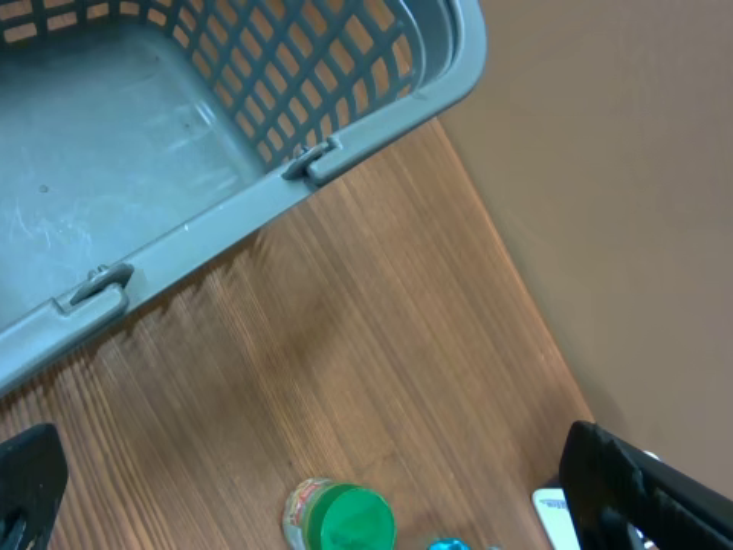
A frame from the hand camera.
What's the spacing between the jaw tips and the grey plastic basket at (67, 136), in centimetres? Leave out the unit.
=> 41.5
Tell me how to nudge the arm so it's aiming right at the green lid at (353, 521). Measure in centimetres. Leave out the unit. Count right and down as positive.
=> 2.9, 26.4
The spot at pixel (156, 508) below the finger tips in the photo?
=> yes
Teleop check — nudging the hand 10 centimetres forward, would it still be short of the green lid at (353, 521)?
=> yes
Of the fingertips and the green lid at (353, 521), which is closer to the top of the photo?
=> the fingertips
